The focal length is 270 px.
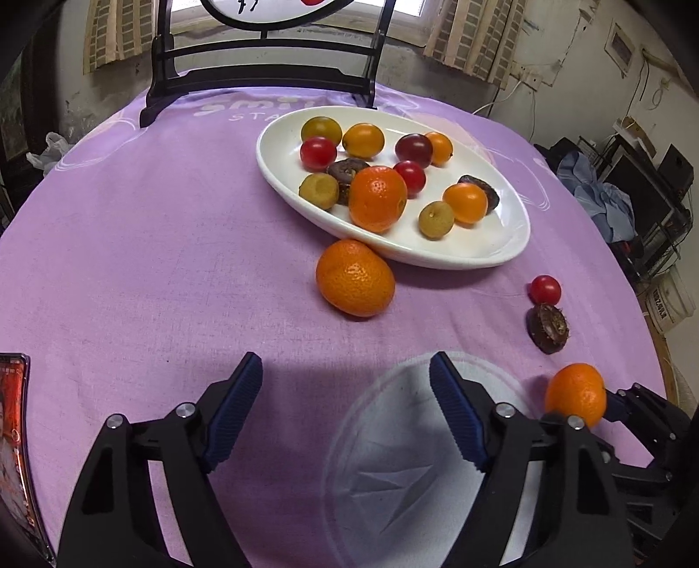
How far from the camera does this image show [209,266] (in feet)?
0.494

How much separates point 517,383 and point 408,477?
0.316 feet

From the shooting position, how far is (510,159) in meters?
0.352

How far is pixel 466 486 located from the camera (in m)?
0.103

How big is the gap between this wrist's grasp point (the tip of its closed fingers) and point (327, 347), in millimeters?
13

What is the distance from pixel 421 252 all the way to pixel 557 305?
175mm

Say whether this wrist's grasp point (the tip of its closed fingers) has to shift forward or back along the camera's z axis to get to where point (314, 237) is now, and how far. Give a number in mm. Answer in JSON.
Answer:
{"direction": "forward", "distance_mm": 49}

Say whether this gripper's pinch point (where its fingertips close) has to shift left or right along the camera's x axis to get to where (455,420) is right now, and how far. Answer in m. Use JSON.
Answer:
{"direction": "right", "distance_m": 0.040}

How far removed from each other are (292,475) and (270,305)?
0.090 metres

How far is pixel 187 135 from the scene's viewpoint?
0.763 ft

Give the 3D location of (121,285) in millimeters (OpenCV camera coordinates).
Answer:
(-144, -1, 128)

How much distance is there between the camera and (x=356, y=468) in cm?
10.5

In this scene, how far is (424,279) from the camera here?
177mm

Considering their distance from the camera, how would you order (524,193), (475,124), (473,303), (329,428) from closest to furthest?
1. (329,428)
2. (473,303)
3. (524,193)
4. (475,124)

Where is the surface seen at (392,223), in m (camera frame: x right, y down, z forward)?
(0.030, -0.041, 0.168)

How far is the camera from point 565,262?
236mm

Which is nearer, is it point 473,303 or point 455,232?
point 473,303

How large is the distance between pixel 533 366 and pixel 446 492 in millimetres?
109

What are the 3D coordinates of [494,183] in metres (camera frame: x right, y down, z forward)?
(0.165, -0.115, 0.249)

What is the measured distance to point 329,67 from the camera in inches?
12.08

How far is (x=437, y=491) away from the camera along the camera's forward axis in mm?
101

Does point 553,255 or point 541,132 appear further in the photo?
point 541,132

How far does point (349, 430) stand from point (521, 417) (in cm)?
7.9

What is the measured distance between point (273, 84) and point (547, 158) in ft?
3.831

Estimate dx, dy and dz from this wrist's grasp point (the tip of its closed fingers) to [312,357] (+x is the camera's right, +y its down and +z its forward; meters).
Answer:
(-0.017, 0.001, 0.003)

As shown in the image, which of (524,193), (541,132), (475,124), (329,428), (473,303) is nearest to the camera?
(329,428)

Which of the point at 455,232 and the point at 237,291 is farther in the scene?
the point at 455,232
